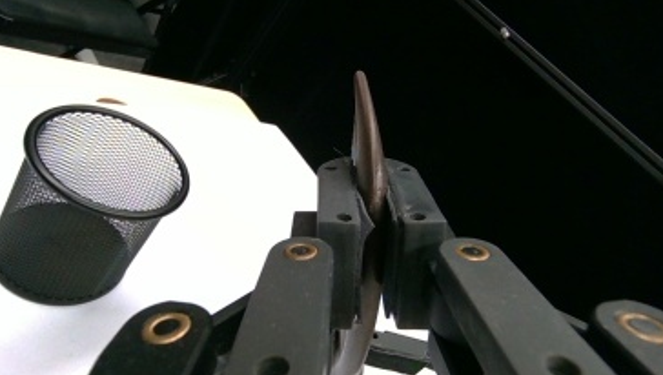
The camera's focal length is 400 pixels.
The estimated depth of the spot at (6, 286) from the camera is 24cm.
The camera sees the spot at (634, 344) at a depth of 5cm.
The estimated depth of the spot at (396, 86) from the camera is 123cm.
